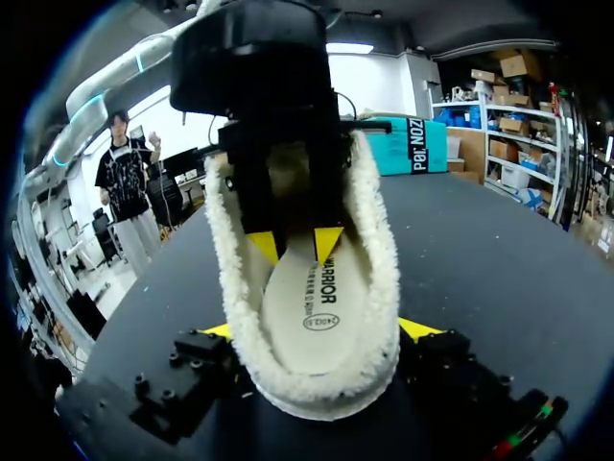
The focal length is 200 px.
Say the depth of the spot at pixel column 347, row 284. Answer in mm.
108 millimetres
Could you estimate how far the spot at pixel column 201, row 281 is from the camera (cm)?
17.1 centimetres
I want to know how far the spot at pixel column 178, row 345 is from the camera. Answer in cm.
5.8 centimetres
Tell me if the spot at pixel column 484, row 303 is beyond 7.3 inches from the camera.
no
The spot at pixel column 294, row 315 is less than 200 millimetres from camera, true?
yes
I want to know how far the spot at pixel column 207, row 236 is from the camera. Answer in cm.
27.2 centimetres
